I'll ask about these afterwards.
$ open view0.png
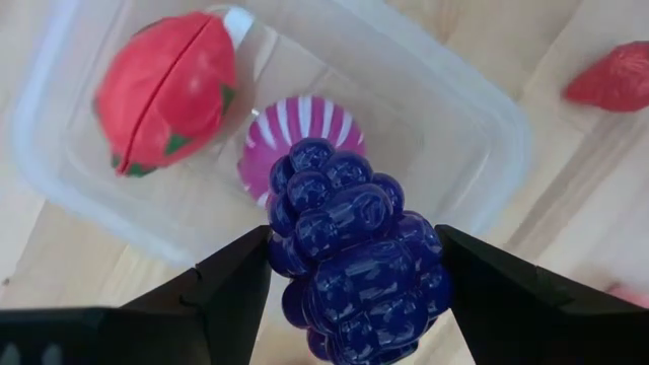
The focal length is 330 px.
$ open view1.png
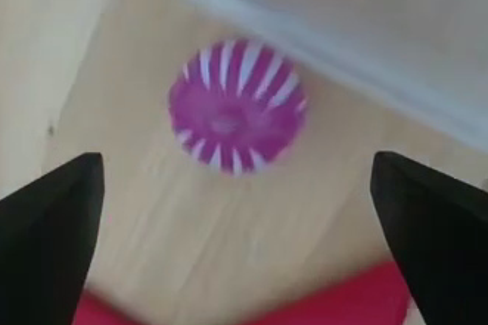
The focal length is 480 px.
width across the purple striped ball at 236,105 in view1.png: 5.2cm
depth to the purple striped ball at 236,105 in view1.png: 17.8cm
